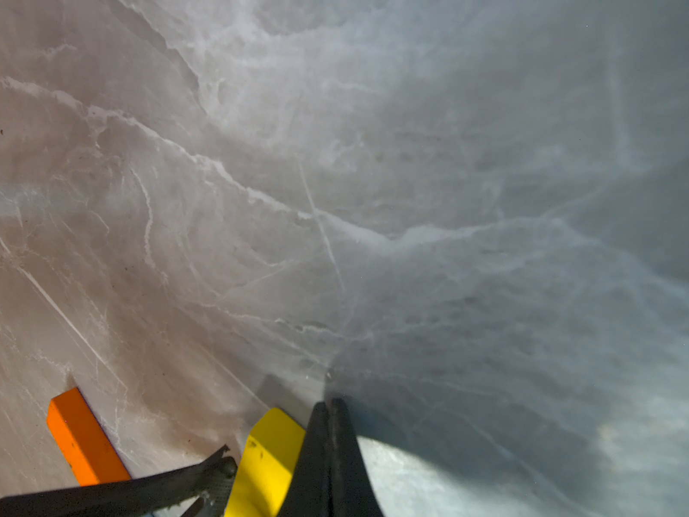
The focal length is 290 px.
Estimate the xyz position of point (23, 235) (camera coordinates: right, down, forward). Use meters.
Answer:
(-0.220, -0.015, 0.187)

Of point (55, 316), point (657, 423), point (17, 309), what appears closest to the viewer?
point (657, 423)

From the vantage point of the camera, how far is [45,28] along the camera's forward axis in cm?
13.1

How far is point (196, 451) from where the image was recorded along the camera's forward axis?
0.141 m

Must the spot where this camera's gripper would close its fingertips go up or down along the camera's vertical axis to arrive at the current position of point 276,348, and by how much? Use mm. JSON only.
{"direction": "up", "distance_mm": 18}

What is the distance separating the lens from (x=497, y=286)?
0.231ft

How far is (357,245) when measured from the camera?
0.084 meters

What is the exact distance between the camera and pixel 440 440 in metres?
0.085

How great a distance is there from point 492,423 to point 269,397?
3.00 inches

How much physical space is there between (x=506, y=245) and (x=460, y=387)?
0.121 ft

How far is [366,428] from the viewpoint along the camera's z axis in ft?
0.311

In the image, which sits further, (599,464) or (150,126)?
(150,126)

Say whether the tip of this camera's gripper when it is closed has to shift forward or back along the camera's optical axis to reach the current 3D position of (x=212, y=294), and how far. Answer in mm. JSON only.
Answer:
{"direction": "forward", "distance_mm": 19}

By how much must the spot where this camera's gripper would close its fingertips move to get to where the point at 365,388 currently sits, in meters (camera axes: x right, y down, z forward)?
(0.010, -0.011, -0.004)

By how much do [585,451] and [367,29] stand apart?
106 millimetres

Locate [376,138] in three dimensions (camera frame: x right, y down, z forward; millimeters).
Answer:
(8, -29, 76)

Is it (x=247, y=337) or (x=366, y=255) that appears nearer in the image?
(x=366, y=255)

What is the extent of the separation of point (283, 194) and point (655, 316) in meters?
0.091

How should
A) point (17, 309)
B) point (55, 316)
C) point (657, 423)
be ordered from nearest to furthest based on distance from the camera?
point (657, 423), point (55, 316), point (17, 309)

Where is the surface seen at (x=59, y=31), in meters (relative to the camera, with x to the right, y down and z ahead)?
(-0.134, -0.099, 0.127)

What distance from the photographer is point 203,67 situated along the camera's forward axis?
0.095m

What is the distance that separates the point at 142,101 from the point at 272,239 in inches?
3.10

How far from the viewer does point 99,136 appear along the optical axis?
0.421 feet

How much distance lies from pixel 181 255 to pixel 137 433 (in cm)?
11.9

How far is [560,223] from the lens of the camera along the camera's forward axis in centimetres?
6.3

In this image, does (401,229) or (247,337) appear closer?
(401,229)

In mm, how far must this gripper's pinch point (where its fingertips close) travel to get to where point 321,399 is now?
7
